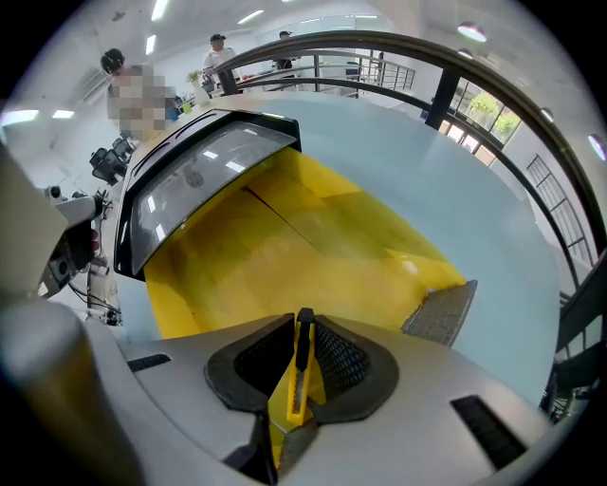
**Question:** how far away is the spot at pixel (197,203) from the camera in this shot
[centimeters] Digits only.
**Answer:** 9.5

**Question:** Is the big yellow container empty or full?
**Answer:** It looks empty.

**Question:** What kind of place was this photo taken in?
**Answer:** It was taken indoors, in a bright room with white walls and ceiling lights.

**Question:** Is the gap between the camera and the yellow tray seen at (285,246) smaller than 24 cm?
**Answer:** yep

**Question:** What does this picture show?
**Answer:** A fisheye view from a gripper shows a yellow bin-like object with a dark transparent panel on a pale table, with railings and a few people in a bright room behind it.

